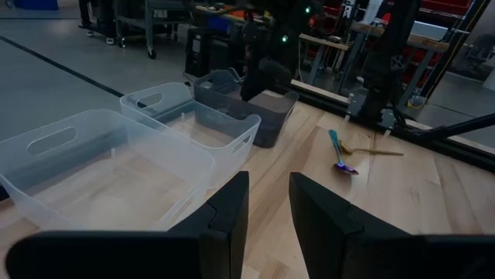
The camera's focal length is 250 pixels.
Would the hand remain short of the iridescent blue utensil following a 78 cm forward move along its axis? No.
Is the iridescent blue utensil on the gripper's right or left side? Right.
